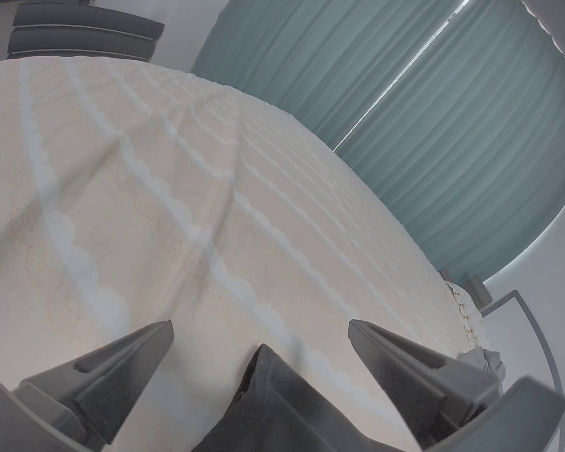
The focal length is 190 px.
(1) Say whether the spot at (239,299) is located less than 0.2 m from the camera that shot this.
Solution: yes
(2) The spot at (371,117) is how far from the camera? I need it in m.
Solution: approx. 1.178 m
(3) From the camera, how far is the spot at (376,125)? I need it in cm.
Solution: approx. 118.7 cm
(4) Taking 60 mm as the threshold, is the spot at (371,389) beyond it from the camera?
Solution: yes
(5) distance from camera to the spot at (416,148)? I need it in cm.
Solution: approx. 114.3 cm
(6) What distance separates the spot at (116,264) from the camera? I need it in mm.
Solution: approx. 80 mm
